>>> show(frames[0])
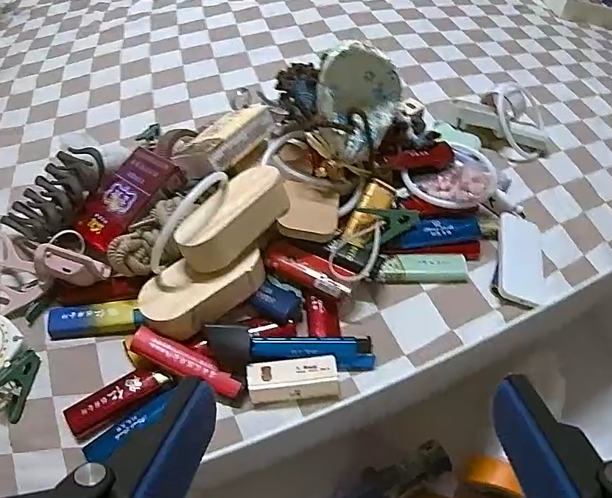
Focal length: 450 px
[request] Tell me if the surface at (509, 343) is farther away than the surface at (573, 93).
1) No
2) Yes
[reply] 1
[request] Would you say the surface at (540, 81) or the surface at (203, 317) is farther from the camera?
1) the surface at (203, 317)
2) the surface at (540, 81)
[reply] 2
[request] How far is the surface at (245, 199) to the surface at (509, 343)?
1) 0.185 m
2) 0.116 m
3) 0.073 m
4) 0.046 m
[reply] 1
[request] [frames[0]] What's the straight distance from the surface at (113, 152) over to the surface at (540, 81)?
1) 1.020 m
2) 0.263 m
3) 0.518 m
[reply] 3
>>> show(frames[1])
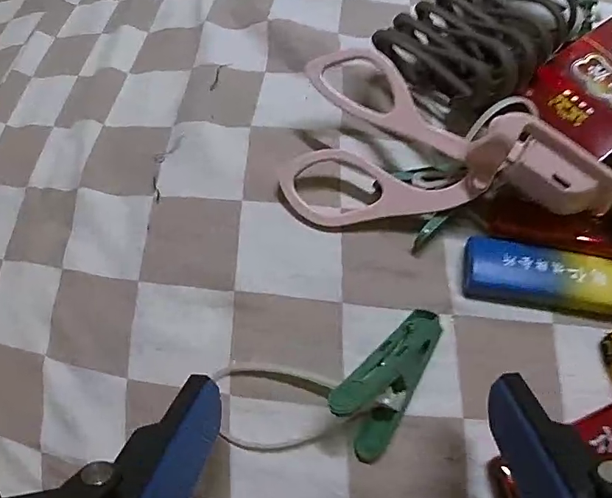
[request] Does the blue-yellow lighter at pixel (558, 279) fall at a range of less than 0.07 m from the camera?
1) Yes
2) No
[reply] 2
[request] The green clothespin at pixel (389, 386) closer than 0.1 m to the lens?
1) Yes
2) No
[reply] 2
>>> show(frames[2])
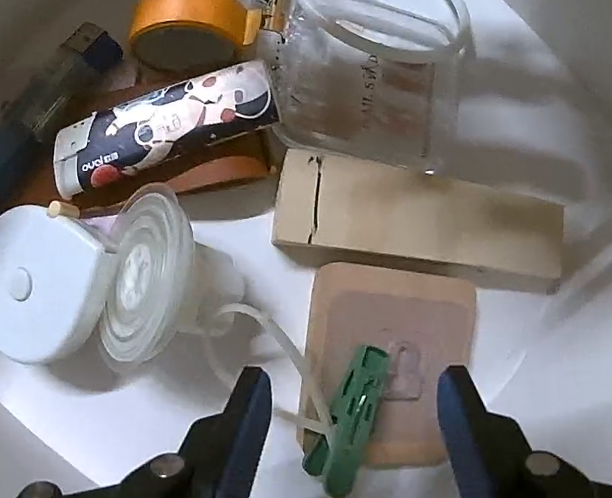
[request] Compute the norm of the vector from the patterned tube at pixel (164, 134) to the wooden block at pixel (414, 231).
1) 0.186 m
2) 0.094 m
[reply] 2
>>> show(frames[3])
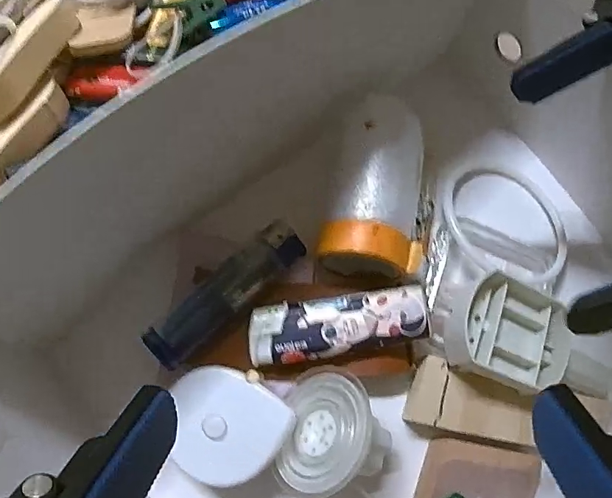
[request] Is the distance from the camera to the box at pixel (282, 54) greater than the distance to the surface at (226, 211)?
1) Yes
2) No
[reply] 2
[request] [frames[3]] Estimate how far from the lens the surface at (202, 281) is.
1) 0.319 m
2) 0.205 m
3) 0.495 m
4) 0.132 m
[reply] 2
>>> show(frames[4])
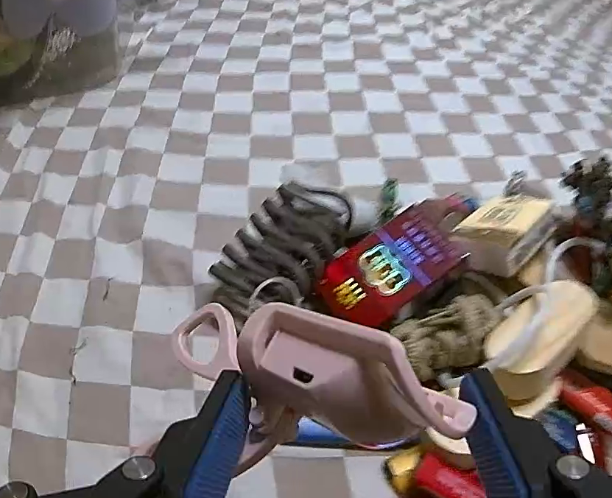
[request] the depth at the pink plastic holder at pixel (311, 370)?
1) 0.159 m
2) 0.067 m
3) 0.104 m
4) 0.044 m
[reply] 3
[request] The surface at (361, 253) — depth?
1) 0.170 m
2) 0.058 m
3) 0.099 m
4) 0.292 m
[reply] 4
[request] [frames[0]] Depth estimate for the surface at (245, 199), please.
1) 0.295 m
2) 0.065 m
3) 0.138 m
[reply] 1
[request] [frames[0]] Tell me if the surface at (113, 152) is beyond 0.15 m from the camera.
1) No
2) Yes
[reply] 2
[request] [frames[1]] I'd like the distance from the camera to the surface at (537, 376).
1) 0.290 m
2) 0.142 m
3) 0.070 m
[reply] 2
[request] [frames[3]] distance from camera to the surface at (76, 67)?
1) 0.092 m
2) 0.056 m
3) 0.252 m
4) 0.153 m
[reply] 3
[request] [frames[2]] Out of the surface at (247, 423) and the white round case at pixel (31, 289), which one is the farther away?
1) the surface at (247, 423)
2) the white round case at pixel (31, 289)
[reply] 2
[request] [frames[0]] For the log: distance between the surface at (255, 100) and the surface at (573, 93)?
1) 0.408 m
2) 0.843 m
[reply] 1
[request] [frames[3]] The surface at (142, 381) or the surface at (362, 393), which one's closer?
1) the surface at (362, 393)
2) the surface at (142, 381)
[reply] 1
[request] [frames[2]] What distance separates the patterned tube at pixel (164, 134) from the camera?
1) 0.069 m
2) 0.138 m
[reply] 2
